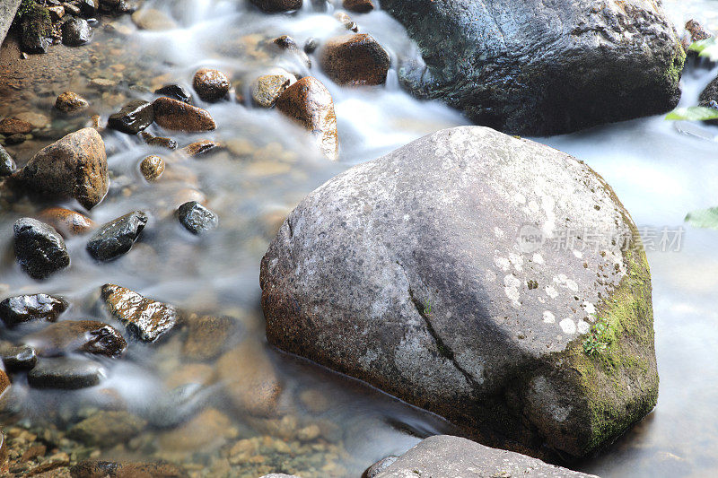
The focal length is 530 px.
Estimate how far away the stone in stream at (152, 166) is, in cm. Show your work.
Opposite edges: (152, 154), (152, 181)
Physical span: about 27.7 cm
Apparent span = 181 - 154 = 27 px
Distance from the camera = focal length * physical span / apparent span = 530 * 27.7 / 27 = 543.7 cm
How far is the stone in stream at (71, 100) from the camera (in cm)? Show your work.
Opposite edges: (54, 107), (87, 101)
Physical span: about 37.8 cm
Apparent span = sqrt((87 - 54)^2 + (107 - 101)^2) = 34 px
Distance from the camera = focal length * physical span / apparent span = 530 * 37.8 / 34 = 589.2 cm
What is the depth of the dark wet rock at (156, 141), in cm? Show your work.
Opposite edges: (140, 135), (177, 146)
Physical span: about 41.9 cm
Apparent span = sqrt((177 - 140)^2 + (146 - 135)^2) = 39 px
Distance from the camera = focal length * physical span / apparent span = 530 * 41.9 / 39 = 569.4 cm
